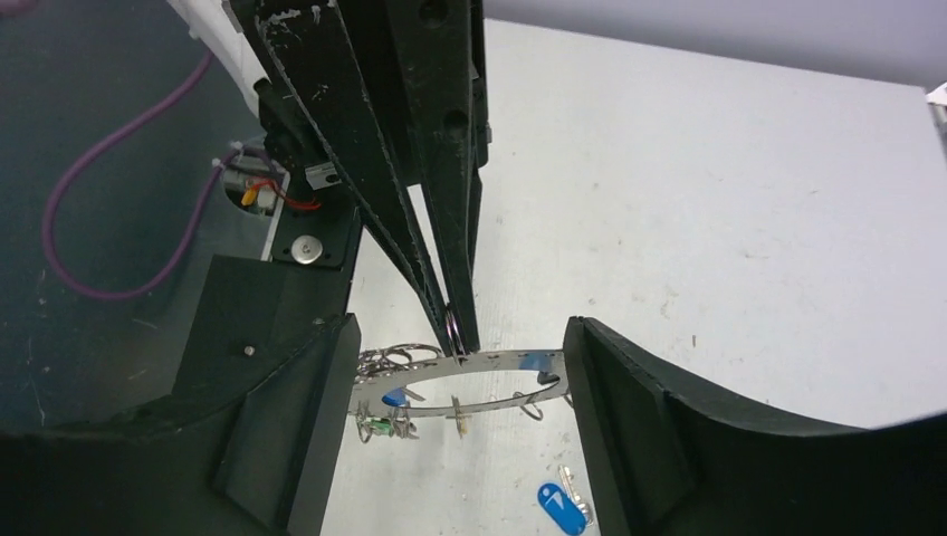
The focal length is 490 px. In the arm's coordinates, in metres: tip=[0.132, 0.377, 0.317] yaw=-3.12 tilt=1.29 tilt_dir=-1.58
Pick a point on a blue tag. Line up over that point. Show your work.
Blue tag: pixel (557, 503)
Spot straight below the gripper: (455, 343)
Gap right in the image: about 0.112 m
Gap up in the image: about -0.062 m
Image right, in the arm's axes = (cos(yaw), sin(yaw)) = (cos(-3.12), sin(-3.12)) = (-1.000, -0.022)
Image up, in the arm's axes = (-sin(yaw), cos(yaw)) = (0.022, -1.000)
Move = gap right * image right + gap up * image up = 0.112 * (-1.000, -0.022) + (-0.062) * (0.022, -1.000) = (-0.113, 0.060) m
Target = tip + move = (0.132, 0.377) + (-0.113, 0.060) = (0.019, 0.437) m
Distance to move = sqrt((-0.113)^2 + 0.060^2) = 0.128 m
Lined up already (within 0.02 m)? 0.128 >= 0.02, so no
